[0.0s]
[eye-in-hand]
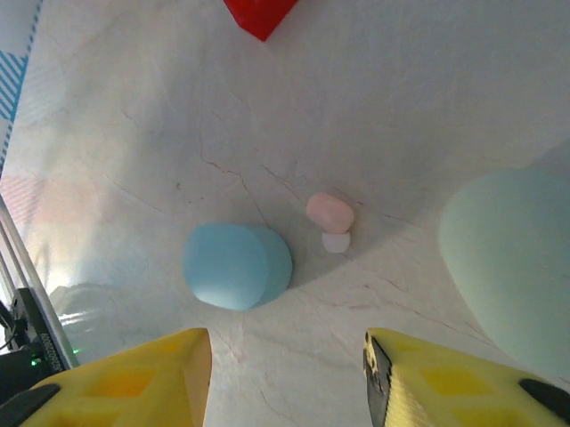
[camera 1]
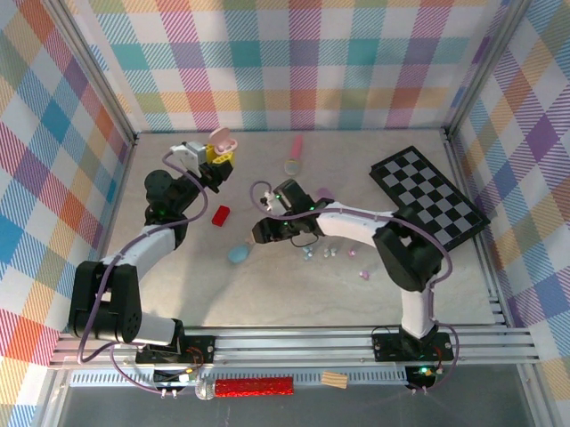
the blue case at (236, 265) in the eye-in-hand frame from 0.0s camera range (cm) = 16.0
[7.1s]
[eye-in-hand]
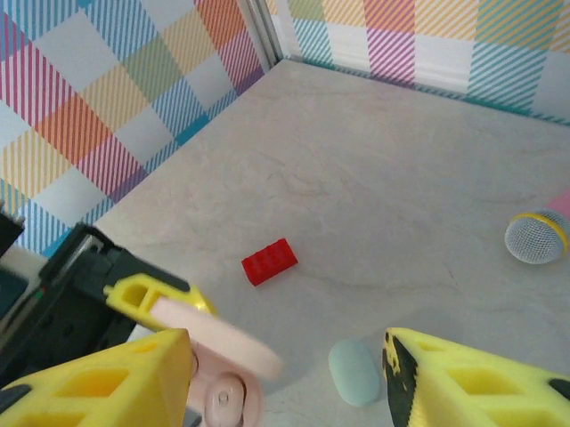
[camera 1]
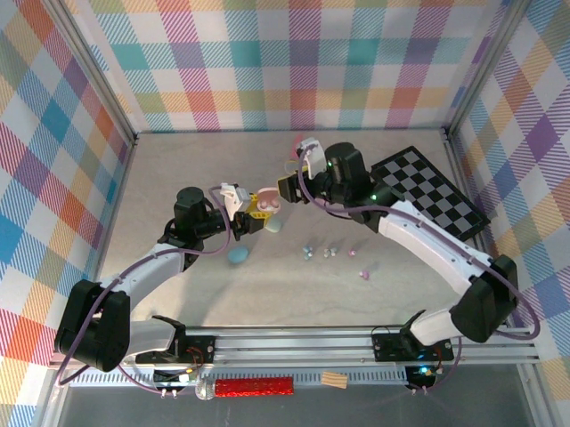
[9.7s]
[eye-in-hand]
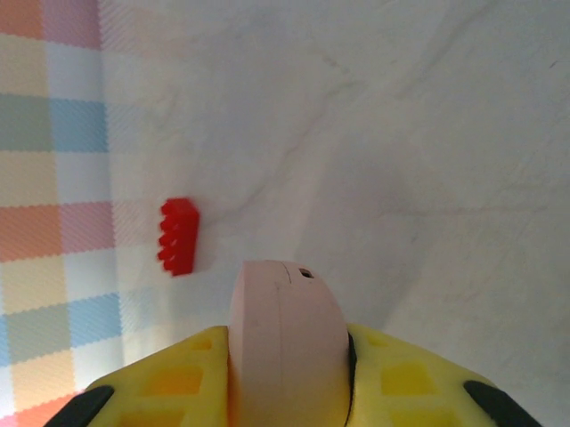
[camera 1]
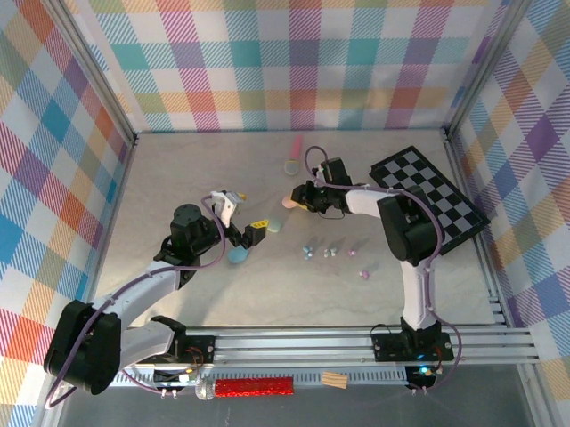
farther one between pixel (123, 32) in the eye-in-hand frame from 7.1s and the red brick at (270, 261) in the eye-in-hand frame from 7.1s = pixel (123, 32) in the eye-in-hand frame from 7.1s
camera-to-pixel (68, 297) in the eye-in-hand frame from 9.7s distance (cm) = 61.2
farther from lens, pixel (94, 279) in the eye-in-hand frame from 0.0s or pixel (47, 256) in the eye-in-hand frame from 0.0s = pixel (47, 256) in the eye-in-hand frame from 0.0s
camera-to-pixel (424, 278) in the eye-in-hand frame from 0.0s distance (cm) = 13.6
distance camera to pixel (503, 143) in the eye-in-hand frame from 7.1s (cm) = 44.9
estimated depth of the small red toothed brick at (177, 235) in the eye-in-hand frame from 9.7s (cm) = 29.3
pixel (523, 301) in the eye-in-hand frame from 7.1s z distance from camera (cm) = 33.7
